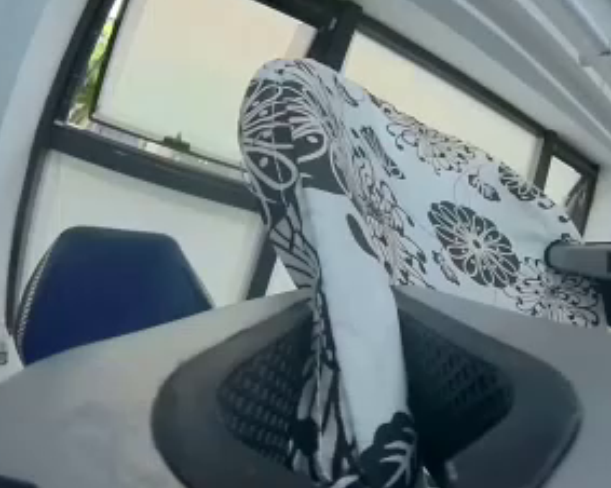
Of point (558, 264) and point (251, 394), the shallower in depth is point (251, 394).
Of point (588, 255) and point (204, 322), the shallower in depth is point (204, 322).
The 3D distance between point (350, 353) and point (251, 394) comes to 2.9 centimeters.
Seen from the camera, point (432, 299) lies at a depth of 10.6 centimeters.
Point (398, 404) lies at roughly 9.5 centimeters from the camera.
